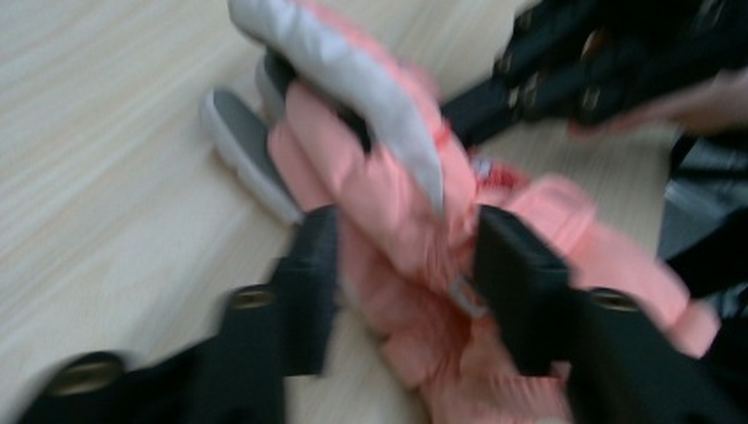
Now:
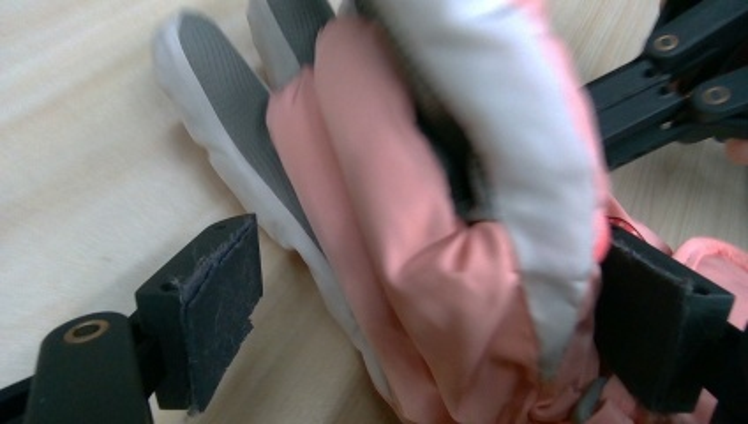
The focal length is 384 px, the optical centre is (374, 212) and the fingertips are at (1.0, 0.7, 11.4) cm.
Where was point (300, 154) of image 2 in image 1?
[294, 165]
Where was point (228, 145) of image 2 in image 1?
[249, 164]
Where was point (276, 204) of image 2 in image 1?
[282, 199]
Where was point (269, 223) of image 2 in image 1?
[277, 209]
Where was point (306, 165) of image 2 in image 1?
[297, 171]
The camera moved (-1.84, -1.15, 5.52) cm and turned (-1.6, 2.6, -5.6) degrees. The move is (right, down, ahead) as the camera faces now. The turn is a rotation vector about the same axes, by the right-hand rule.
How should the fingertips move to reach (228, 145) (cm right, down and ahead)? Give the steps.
Match in image 1: (249, 164)
Lens distortion: small
Without the rotation = (249, 164) rotated by (1.6, -2.6, 5.6) degrees = (235, 139)
Parallax in x = 235 − 228 = 7 px, too small to triangulate
Depth ≈ 11.1 cm
Right of the camera = (x − centre x) × depth ÷ focal length = (228 − 374) × 11.1 ÷ 384 = -4.2 cm
Down from the camera = (y − centre y) × depth ÷ focal length = (145 − 212) × 11.1 ÷ 384 = -1.9 cm
Offset = (right, down, depth) − fingertips = (-4.2, -1.9, 11.1) − (1.0, 0.7, 11.4) = (-5.2, -2.6, -0.3) cm
If I closed now, would that point be between the fingertips? no
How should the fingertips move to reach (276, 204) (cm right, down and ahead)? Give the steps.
Match in image 1: (282, 199)
Lens distortion: small
Without the rotation = (282, 199) rotated by (1.6, -2.6, 5.6) degrees = (265, 178)
Parallax in y = 178 − 204 = -26 px
Pixels from centre = 178 − 212 = -34 px
Depth = (focal length × move down − pixels from centre × move ahead) ÷ parallax = (384 × (-1.15) − (-34) × 5.52) ÷ (-26) = (-441.6 − (-187.68)) ÷ (-26) = -253.92 ÷ (-26) = 9.8 cm
Right of the camera = (x − centre x) × depth ÷ focal length = (276 − 374) × 9.8 ÷ 384 = -2.5 cm
Down from the camera = (y − centre y) × depth ÷ focal length = (204 − 212) × 9.8 ÷ 384 = -0.2 cm
Offset = (right, down, depth) − fingertips = (-2.5, -0.2, 9.8) − (1.0, 0.7, 11.4) = (-3.5, -0.9, -1.6) cm
If I closed now, would that point be between the fingertips? maybe
